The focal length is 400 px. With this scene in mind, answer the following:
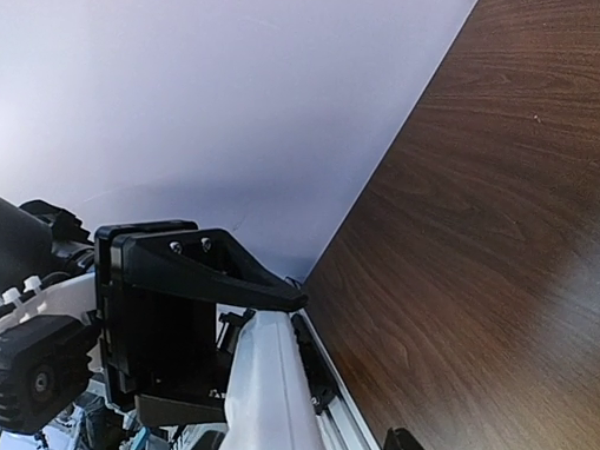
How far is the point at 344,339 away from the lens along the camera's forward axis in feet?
1.776

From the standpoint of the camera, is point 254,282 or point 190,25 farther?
point 190,25

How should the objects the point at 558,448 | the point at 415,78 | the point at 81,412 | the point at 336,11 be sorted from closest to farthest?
the point at 558,448 → the point at 336,11 → the point at 415,78 → the point at 81,412

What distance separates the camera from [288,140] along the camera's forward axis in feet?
2.268

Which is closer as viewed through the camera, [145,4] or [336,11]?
[145,4]

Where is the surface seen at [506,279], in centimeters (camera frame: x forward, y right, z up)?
(36.0, 20.6, -5.3)

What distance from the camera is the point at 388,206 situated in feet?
1.965

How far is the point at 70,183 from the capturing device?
0.609 metres

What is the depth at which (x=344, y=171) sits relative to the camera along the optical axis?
737 millimetres

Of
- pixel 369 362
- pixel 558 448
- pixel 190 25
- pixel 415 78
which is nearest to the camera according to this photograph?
pixel 558 448

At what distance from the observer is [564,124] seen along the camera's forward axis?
36.6 cm

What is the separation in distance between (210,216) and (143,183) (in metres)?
0.133

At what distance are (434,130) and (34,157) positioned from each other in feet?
2.172

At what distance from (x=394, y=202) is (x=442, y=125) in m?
0.140

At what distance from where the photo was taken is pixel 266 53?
0.633m

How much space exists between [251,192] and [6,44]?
20.49 inches

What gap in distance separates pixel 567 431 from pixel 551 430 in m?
0.015

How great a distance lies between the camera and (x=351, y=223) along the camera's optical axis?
0.672 metres

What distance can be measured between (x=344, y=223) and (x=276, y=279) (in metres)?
0.524

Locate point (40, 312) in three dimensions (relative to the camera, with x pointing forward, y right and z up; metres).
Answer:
(0.142, -0.110, -0.036)

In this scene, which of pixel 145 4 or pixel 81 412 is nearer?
pixel 145 4

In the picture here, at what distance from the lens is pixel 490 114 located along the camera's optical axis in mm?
482

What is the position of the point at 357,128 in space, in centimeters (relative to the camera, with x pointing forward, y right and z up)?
(71.7, 10.6, 17.6)
